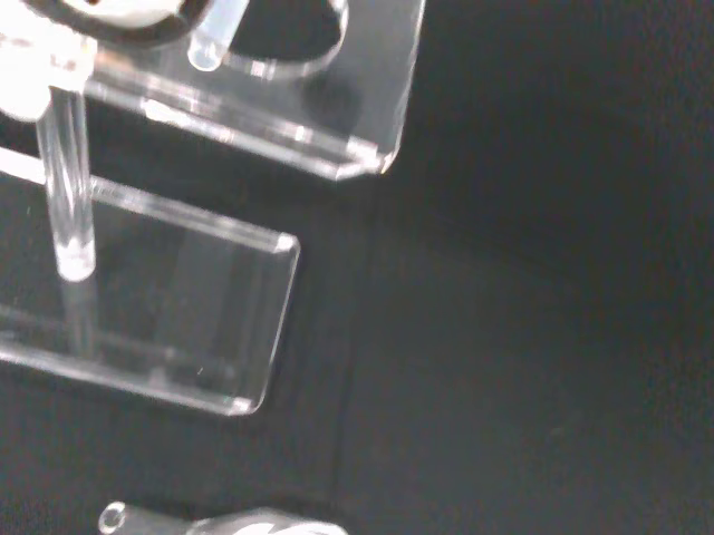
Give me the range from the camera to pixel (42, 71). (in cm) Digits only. 16.7
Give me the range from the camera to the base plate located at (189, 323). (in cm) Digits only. 33.3
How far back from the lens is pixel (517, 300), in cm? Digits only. 40.4
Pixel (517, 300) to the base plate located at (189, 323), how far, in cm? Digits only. 19.0
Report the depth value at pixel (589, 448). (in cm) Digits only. 37.3
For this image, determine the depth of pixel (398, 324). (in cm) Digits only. 37.1
